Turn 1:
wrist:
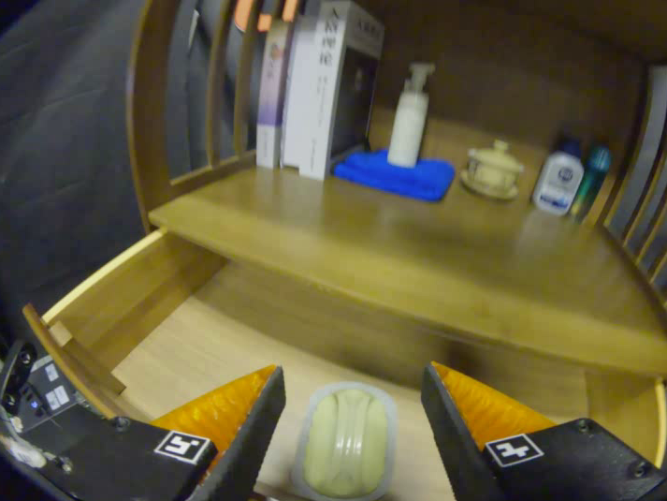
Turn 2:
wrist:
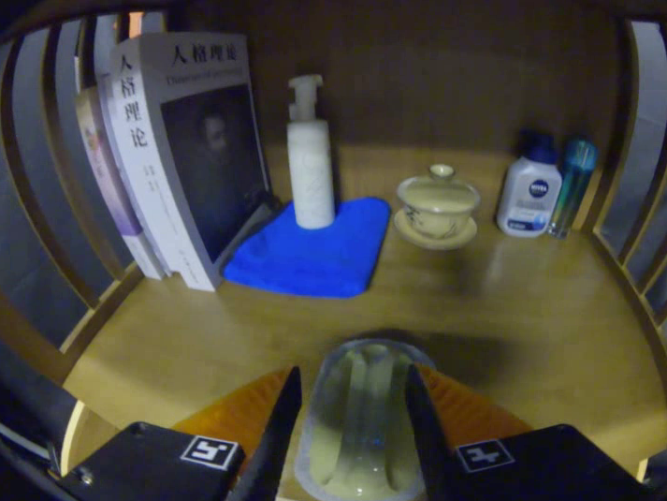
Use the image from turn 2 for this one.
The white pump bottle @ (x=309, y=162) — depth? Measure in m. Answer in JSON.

{"result_m": 0.286}

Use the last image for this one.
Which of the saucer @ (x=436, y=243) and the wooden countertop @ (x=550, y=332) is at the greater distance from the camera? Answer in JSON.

{"result": "saucer"}

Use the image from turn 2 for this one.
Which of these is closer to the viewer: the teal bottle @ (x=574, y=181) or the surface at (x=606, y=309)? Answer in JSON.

{"result": "surface at (x=606, y=309)"}

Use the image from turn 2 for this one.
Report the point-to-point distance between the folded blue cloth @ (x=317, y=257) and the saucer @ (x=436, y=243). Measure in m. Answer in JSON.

{"result_m": 0.109}

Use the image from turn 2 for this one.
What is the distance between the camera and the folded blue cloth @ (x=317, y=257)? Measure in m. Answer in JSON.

{"result_m": 0.254}

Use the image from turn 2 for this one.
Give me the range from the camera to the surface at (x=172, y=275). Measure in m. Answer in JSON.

{"result_m": 0.289}

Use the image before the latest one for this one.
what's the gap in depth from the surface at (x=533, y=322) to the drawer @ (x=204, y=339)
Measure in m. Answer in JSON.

{"result_m": 0.108}

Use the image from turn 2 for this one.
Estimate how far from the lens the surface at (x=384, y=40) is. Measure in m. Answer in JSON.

{"result_m": 0.214}

